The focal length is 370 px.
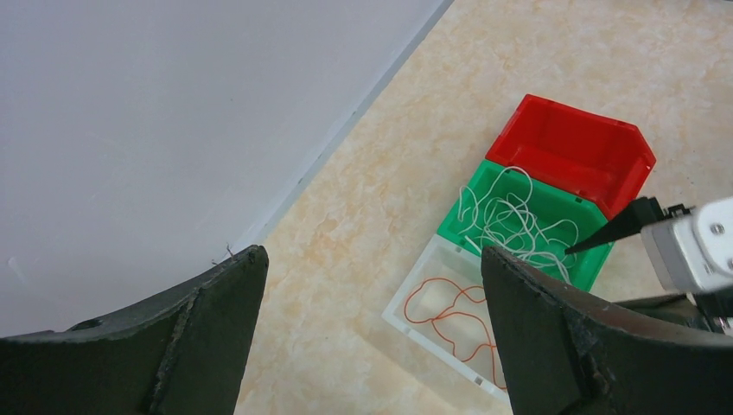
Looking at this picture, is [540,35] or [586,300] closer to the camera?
[586,300]

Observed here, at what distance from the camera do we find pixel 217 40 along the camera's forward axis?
1.458 feet

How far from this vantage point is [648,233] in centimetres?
22.6

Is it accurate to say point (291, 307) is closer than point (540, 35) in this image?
Yes

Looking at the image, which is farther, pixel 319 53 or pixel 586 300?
pixel 319 53

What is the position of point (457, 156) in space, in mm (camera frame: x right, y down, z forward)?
(134, -80, 591)

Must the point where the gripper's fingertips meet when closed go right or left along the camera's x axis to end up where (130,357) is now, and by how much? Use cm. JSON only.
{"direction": "left", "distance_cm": 4.4}

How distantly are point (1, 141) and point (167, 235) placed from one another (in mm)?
212

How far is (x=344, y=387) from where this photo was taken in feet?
1.583

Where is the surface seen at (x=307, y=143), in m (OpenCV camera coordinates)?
(-0.114, -0.112, 0.651)

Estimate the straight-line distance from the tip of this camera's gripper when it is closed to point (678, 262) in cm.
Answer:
18.5

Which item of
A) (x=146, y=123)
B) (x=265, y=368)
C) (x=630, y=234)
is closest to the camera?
(x=630, y=234)

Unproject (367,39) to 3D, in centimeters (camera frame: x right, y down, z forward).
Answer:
(-0.8, -29.5, 65.2)

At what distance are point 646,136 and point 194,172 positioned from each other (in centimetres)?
63.3

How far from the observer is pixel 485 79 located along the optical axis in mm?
644

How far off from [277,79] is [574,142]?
43.0cm

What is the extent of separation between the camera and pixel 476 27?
2.310 feet

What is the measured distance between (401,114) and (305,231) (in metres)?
0.263

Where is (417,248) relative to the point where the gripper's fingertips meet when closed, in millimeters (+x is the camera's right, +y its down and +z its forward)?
(65, 40, 391)

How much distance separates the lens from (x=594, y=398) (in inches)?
2.84

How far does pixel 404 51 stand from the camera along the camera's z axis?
0.725 metres

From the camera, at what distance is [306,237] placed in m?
0.596

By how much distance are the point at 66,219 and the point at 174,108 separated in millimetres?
166

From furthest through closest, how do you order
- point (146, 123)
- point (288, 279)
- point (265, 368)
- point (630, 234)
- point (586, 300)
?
point (288, 279)
point (265, 368)
point (146, 123)
point (630, 234)
point (586, 300)

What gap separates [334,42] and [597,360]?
24.02 inches

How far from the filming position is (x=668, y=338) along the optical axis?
0.203 ft

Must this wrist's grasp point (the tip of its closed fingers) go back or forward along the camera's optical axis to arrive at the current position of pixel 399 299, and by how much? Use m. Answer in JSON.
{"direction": "forward", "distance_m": 0.289}
